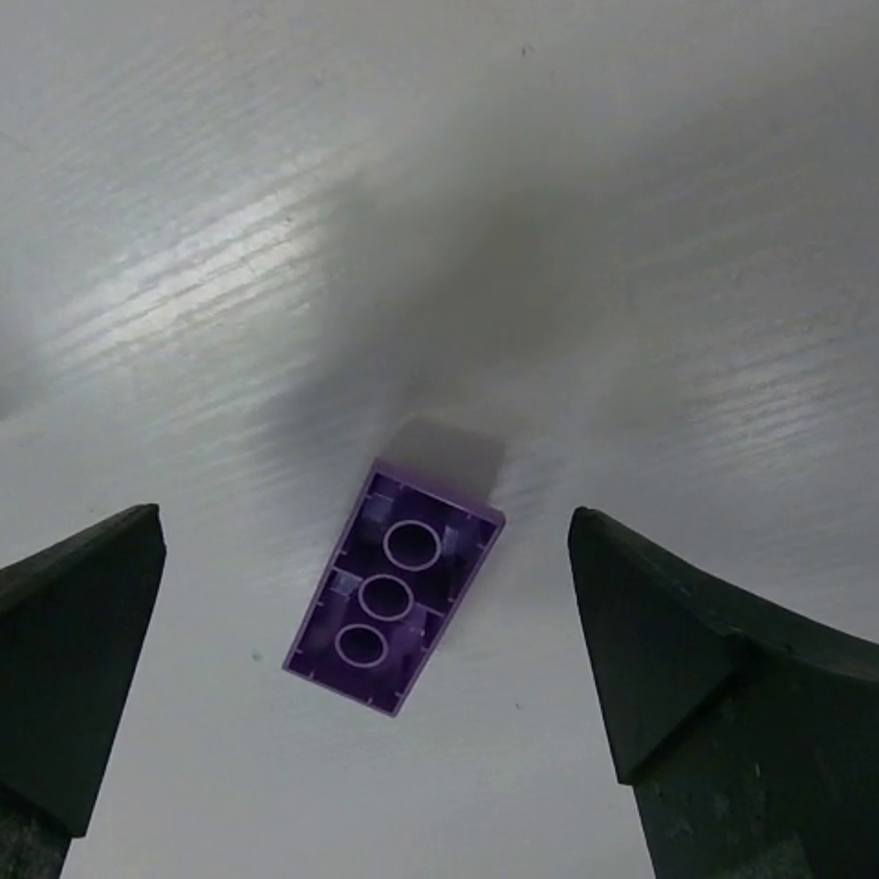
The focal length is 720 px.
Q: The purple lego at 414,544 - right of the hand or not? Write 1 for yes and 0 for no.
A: 1
